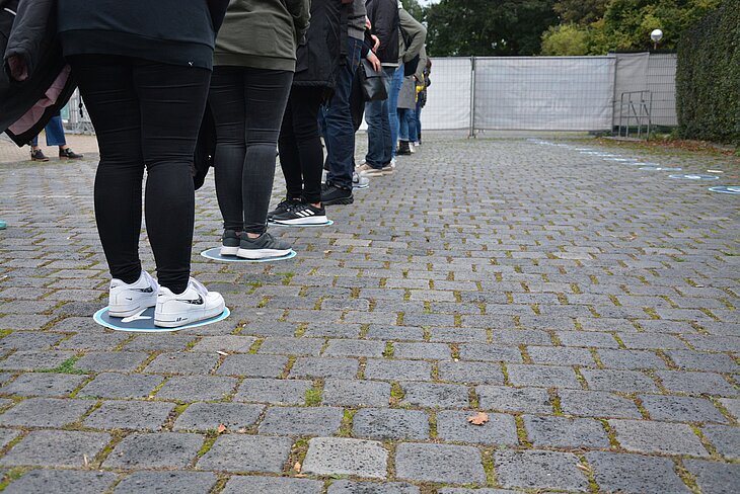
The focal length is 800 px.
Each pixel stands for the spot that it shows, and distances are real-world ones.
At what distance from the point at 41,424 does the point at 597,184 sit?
755 centimetres

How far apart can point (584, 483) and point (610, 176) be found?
8.33 metres

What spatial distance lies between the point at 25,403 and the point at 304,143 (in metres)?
3.44

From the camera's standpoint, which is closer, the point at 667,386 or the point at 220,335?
the point at 667,386

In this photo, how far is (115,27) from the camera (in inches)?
113

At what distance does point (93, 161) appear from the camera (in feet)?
37.9

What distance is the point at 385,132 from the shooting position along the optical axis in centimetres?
964

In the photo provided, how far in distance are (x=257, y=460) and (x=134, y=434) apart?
15.6 inches

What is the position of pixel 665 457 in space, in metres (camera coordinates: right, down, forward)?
(0.80, 0.57, 2.16)

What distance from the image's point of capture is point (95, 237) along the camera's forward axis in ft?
17.4

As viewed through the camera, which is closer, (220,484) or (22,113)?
(220,484)

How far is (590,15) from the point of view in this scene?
4041 centimetres

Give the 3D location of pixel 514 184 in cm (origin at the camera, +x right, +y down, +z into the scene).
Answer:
(160, -69, 881)

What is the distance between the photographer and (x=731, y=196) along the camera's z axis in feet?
25.1

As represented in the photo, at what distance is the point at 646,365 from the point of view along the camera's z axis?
9.46ft

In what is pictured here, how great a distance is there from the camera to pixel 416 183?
8812 mm

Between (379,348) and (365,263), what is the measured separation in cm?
158

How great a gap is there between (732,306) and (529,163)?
328 inches

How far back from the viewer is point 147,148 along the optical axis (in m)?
3.11

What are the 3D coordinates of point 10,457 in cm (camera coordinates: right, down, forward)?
(-95, 56, 211)

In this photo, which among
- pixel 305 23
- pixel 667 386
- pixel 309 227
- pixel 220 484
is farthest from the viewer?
pixel 309 227

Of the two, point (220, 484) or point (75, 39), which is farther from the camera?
point (75, 39)

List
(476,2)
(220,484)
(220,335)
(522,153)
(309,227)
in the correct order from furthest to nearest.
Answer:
1. (476,2)
2. (522,153)
3. (309,227)
4. (220,335)
5. (220,484)
